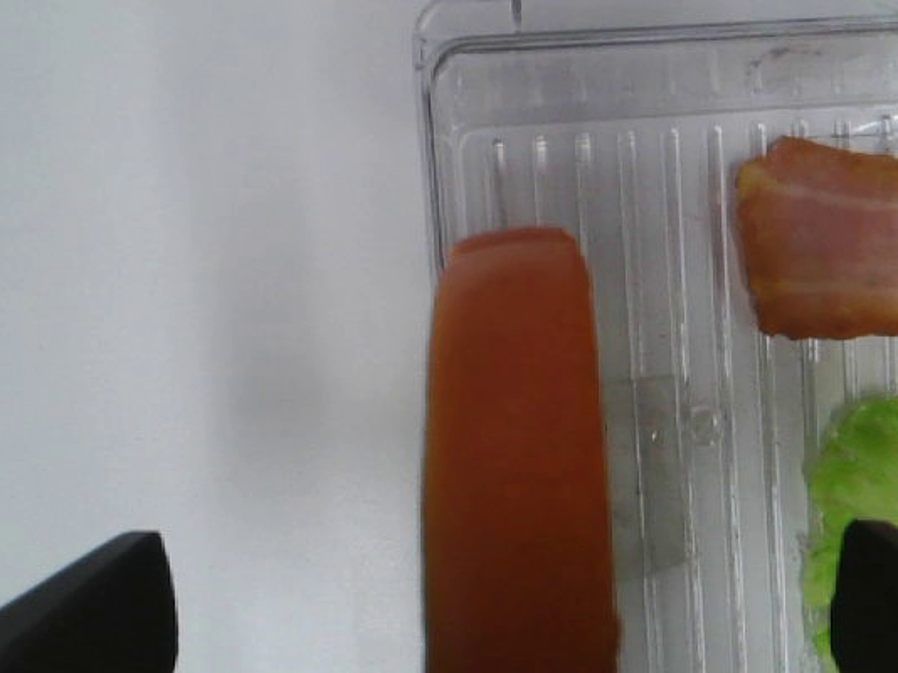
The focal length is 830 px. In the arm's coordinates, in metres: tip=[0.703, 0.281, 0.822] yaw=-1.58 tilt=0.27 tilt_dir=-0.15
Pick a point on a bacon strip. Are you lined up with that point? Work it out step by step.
Bacon strip: at (861, 244)
Going straight down, the gripper lands at: (503, 585)
Offset right in the picture ~ 0.093 m
Offset up in the picture ~ 0.055 m
Picture right, in the arm's axes = (cos(yaw), sin(yaw)) = (cos(-1.58), sin(-1.58)) = (-0.009, -1.000)
Picture up, in the arm's axes = (-sin(yaw), cos(yaw)) = (1.000, -0.009)
Move = offset right * picture right + offset up * picture up = 0.093 * (-0.009, -1.000) + 0.055 * (1.000, -0.009) = (0.054, -0.093) m
Goal = tip + move = (0.703, 0.281) + (0.054, -0.093) = (0.757, 0.188) m
Distance to move = sqrt(0.054**2 + (-0.093)**2) = 0.108 m
Lined up (within 0.02 m)? 0.108 >= 0.02, so no
